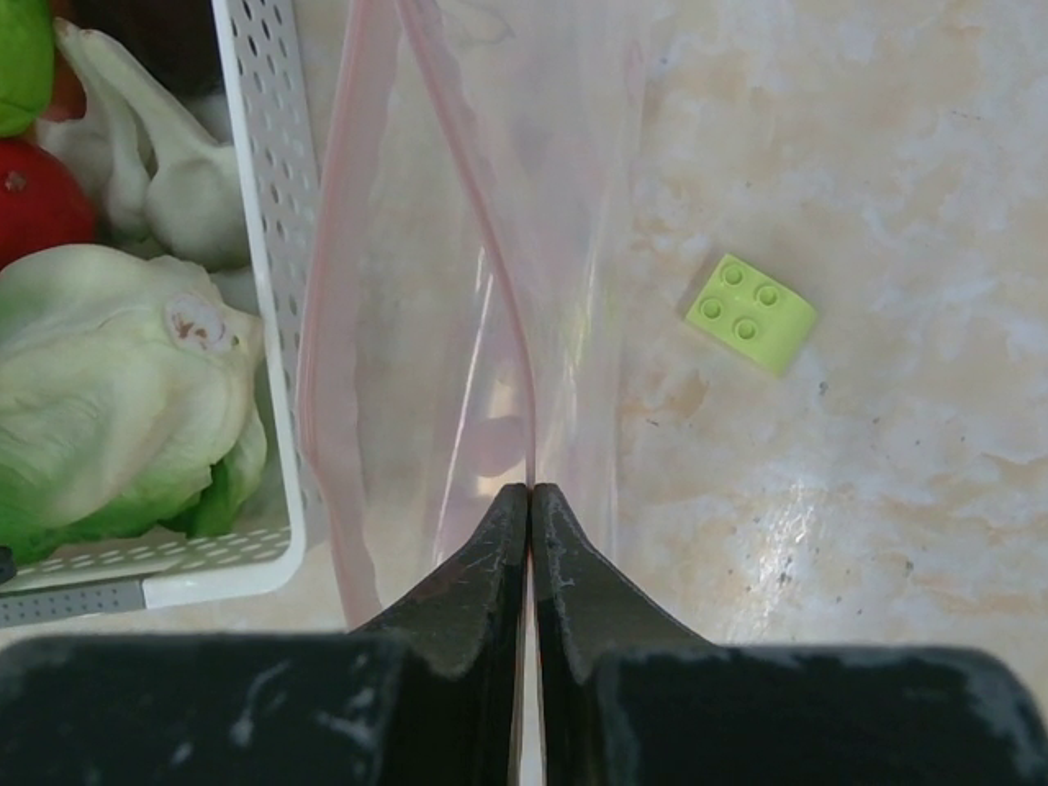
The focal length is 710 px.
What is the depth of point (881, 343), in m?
0.30
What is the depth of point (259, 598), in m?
0.33
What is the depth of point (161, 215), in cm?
31.5
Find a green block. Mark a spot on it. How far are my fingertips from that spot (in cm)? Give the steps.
Where the fingertips would meet: pixel (531, 496), depth: about 14.9 cm
Green block: pixel (750, 311), depth: about 28.8 cm
Forward = object depth - fingertip depth = 28.8 - 14.9 = 13.9 cm
Right of the fingertips: about 8.5 cm
Down from the fingertips: about -5.5 cm
Straight-line distance = sqrt(forward^2 + right^2 + down^2) = sqrt(13.9^2 + 8.5^2 + (-5.5)^2) = 17.2 cm
